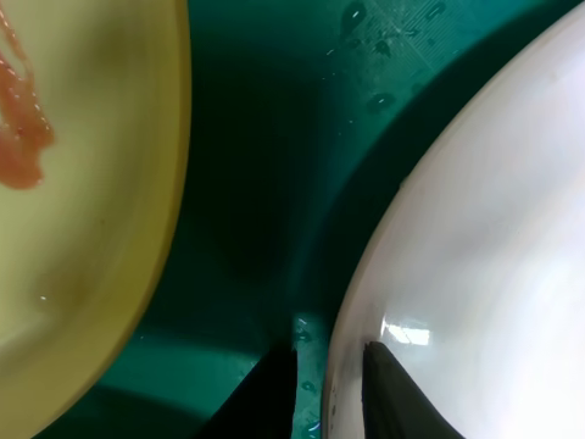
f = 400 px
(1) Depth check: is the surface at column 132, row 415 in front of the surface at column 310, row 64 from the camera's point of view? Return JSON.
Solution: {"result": false}
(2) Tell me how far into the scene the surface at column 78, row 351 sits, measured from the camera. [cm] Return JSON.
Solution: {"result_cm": 9.0}
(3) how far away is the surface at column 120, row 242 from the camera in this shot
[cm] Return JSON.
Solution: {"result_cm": 8.5}
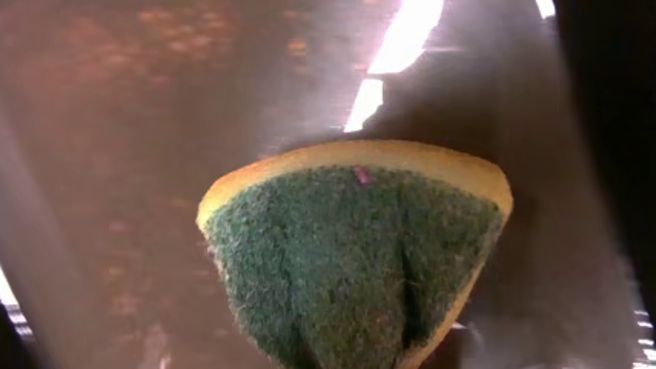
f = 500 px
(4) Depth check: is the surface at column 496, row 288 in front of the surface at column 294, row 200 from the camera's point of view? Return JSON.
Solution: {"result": false}
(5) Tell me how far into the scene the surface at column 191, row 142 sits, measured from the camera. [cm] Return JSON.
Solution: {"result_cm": 13.8}
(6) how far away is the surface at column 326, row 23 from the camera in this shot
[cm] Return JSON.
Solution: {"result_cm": 12.6}
